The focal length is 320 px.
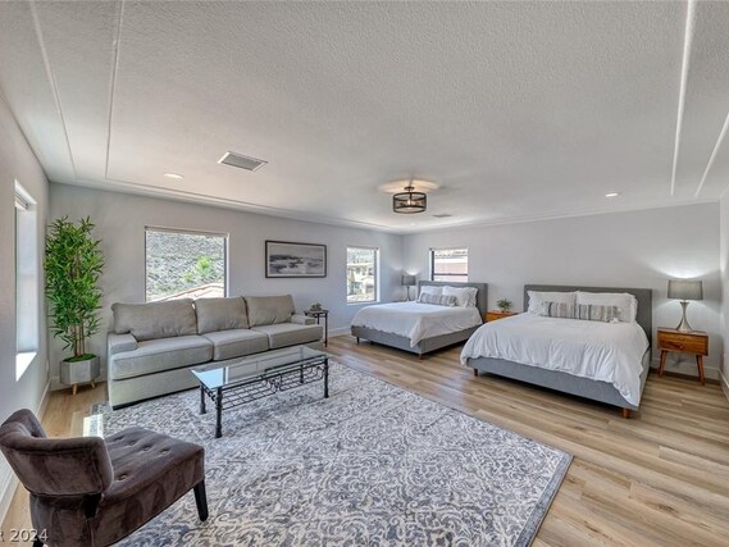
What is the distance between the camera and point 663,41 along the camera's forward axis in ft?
4.23

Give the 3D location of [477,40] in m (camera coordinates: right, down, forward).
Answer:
(0.49, -1.01, 1.34)

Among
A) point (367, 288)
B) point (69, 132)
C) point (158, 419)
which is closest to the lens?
point (69, 132)

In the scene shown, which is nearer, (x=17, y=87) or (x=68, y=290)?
(x=17, y=87)

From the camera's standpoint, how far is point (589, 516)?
175cm

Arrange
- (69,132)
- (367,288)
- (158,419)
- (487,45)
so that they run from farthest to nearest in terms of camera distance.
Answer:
(367,288)
(158,419)
(69,132)
(487,45)

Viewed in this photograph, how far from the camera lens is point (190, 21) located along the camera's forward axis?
1310 mm

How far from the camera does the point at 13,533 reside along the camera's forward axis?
1.76 meters

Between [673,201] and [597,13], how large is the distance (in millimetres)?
4304

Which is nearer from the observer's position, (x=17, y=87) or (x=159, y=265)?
(x=17, y=87)

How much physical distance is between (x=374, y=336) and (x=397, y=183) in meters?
2.96

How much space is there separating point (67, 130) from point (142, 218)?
207cm

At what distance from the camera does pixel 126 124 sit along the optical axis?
227cm

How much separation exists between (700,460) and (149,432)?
3.82 meters

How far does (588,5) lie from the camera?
1145 mm

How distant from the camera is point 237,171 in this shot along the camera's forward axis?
3.24 meters

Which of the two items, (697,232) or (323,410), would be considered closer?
(323,410)

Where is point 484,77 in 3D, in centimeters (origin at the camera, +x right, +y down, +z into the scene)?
(62, -101, 159)

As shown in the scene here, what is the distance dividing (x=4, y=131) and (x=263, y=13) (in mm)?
1923

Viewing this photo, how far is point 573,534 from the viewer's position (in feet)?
5.37

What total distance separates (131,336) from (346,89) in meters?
3.74

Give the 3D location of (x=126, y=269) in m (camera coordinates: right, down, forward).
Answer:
(-3.01, -0.05, 4.17)

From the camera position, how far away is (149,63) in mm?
1585
